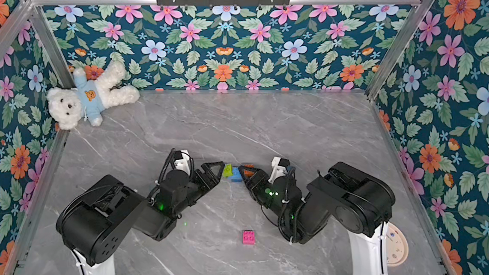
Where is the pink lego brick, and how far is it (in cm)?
(249, 237), 85.7 cm
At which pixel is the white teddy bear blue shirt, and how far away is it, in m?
(86, 100), 1.099 m
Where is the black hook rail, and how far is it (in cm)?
(238, 0), 92.9 cm
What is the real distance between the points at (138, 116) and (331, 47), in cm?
73.6
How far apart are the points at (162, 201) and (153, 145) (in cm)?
35.3
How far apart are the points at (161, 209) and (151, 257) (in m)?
0.176
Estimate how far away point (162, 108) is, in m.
1.177
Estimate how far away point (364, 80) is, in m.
1.226
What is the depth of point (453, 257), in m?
0.868
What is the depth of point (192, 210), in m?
0.929
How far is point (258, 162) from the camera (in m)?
1.035
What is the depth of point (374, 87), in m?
1.218
